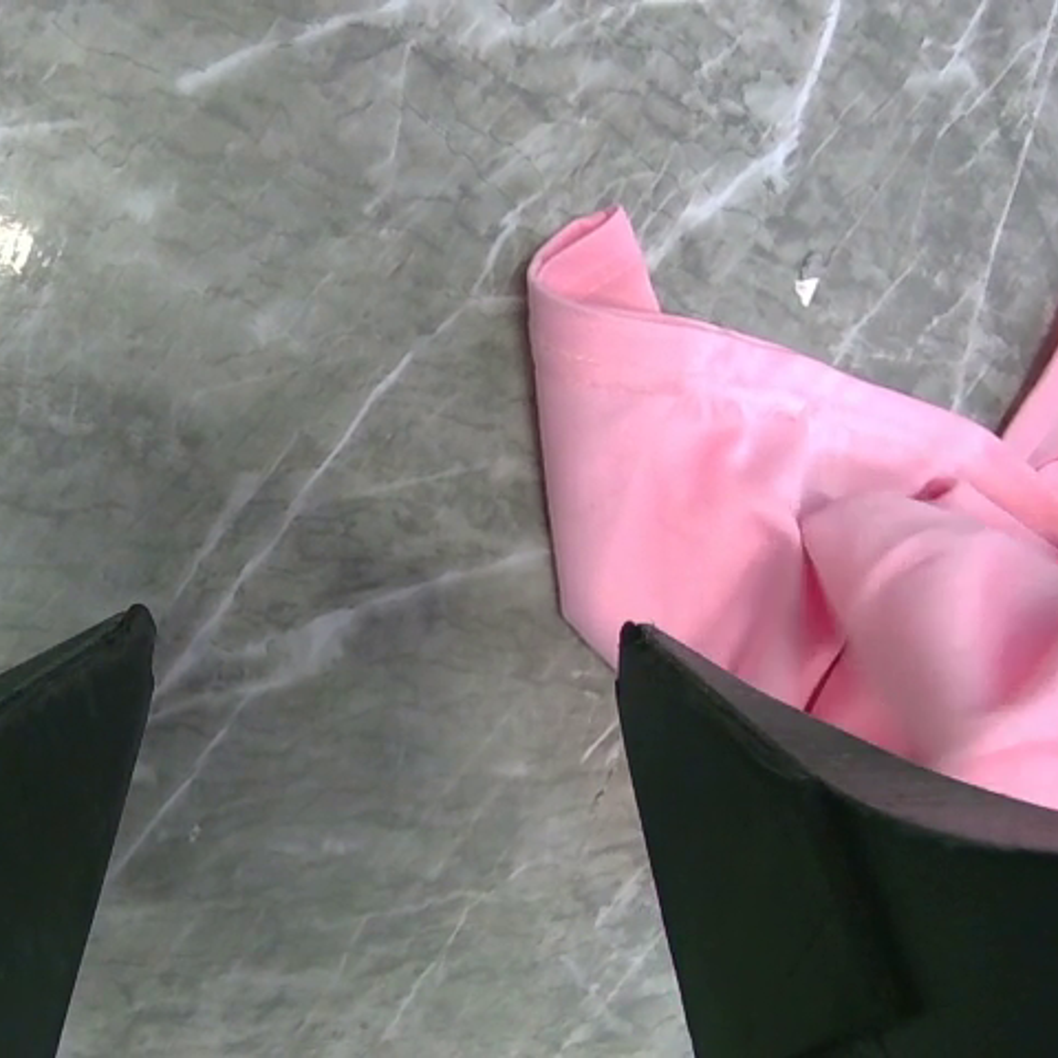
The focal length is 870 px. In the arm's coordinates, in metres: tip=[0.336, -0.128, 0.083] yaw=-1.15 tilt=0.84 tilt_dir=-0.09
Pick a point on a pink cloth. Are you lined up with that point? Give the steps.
Pink cloth: pixel (898, 567)
Spot straight below the gripper: (258, 561)
Gap right in the image: about 0.167 m
Gap up in the image: about -0.006 m
Image right, in the arm's axes = (cos(yaw), sin(yaw)) = (cos(-1.15), sin(-1.15)) = (0.408, -0.913)
Image up, in the arm's axes = (-sin(yaw), cos(yaw)) = (0.913, 0.408)
Move = gap right * image right + gap up * image up = 0.167 * (0.408, -0.913) + (-0.006) * (0.913, 0.408) = (0.063, -0.155) m
Target = tip + move = (0.336, -0.128) + (0.063, -0.155) = (0.399, -0.283) m
Length of the move = sqrt(0.063^2 + (-0.155)^2) = 0.167 m
Lined up (within 0.02 m)? 0.167 >= 0.02, so no
